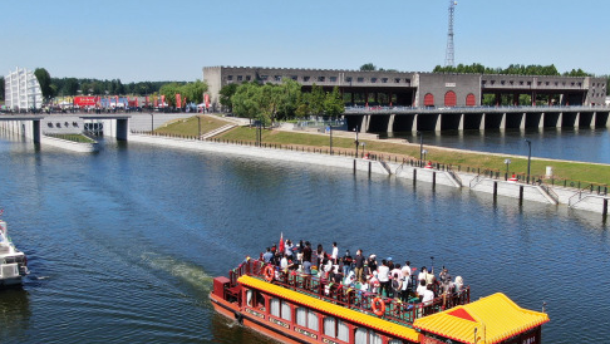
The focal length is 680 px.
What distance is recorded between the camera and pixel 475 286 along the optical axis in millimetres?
36918

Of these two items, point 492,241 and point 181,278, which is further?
point 492,241

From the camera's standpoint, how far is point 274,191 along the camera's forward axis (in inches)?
2850

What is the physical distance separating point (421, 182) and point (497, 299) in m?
54.8

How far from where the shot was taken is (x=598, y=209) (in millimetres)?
58803

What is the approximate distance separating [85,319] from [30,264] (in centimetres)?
1150

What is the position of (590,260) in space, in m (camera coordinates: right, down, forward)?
(18.64, 5.77, 42.93)

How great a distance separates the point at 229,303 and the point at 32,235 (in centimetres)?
2396

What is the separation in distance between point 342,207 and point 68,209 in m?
24.4

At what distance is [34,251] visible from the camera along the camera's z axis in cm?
4542

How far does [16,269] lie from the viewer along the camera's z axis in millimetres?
37437

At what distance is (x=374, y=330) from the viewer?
25467 millimetres

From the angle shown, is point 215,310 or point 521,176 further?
point 521,176

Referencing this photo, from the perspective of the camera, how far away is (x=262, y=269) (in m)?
31.9

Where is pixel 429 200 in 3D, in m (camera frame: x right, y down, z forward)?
(12.47, 2.82, 66.83)

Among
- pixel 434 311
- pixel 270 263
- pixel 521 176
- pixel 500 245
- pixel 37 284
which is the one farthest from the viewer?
pixel 521 176

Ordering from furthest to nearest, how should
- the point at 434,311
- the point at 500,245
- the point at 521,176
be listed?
1. the point at 521,176
2. the point at 500,245
3. the point at 434,311

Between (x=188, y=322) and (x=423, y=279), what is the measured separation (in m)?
12.2

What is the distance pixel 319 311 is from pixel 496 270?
55.7ft

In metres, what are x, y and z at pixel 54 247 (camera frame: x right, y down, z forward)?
(-16.75, 5.13, 46.46)

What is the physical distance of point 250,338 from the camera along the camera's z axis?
30832 millimetres

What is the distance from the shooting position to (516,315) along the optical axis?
22703 millimetres

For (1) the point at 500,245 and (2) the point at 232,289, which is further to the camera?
(1) the point at 500,245
